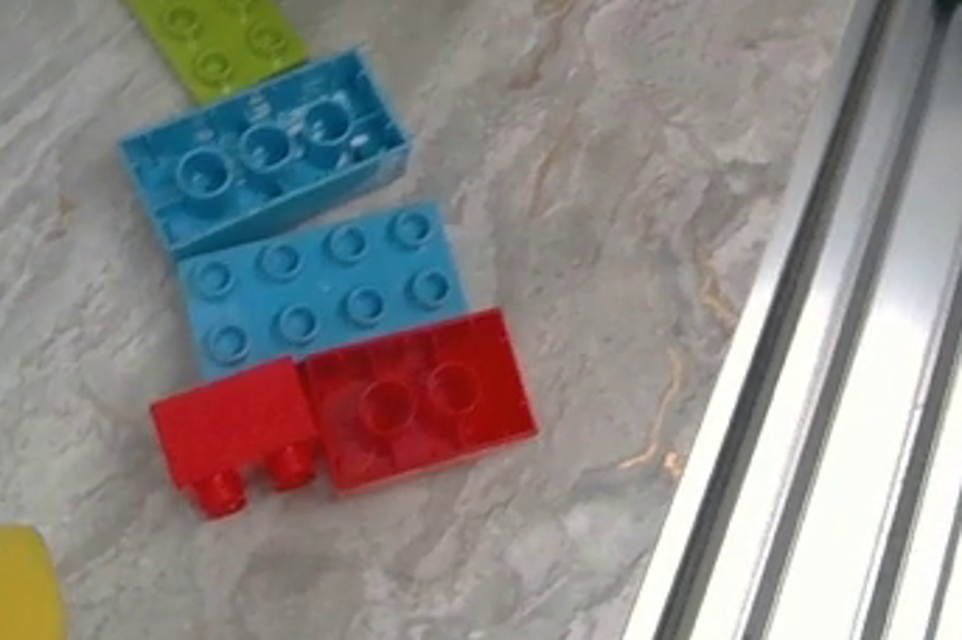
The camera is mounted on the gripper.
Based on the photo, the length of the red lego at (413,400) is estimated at 46mm.
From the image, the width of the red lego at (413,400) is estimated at 31mm.
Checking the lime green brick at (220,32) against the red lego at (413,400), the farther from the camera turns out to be the lime green brick.
